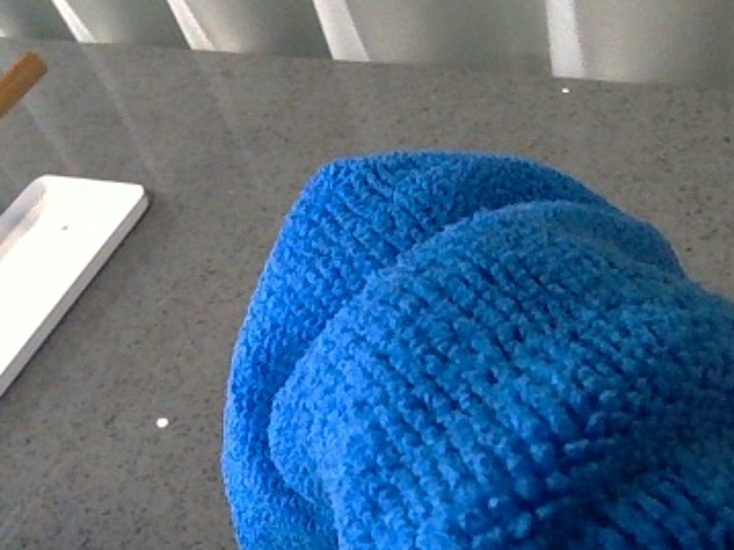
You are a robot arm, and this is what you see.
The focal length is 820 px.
The picture puts the spot at pixel [29, 351] at a depth of 46 cm.
The z-distance from the camera to the spot at pixel [220, 99] is 61 cm.
Seen from the camera, the spot at pixel [44, 464] lies at a depth of 41 cm.
The segment joining the spot at pixel [44, 464] and the spot at pixel [29, 351] has a length of 8 cm.
